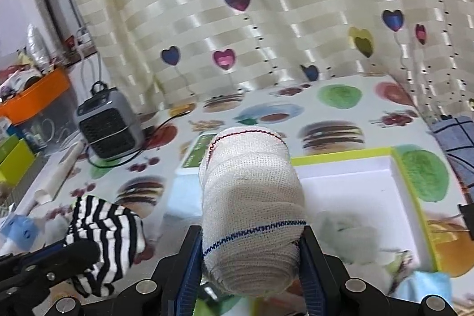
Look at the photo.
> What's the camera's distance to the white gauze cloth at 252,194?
11.0 cm
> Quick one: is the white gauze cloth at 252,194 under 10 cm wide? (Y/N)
Y
